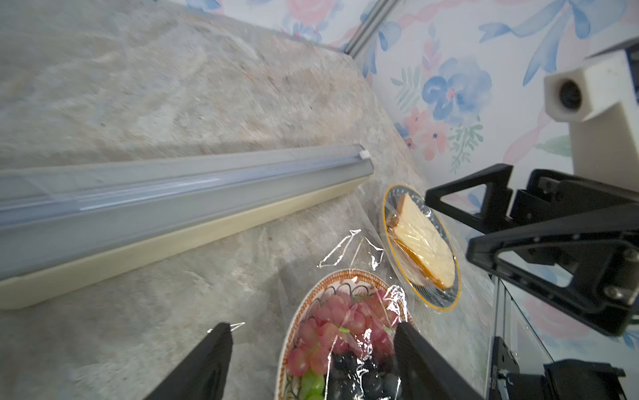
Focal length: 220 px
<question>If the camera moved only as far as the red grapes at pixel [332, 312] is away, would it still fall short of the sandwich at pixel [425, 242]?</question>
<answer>yes</answer>
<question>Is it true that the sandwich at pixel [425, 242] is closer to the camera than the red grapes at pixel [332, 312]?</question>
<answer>no</answer>
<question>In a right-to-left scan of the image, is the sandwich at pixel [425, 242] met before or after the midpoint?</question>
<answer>before</answer>
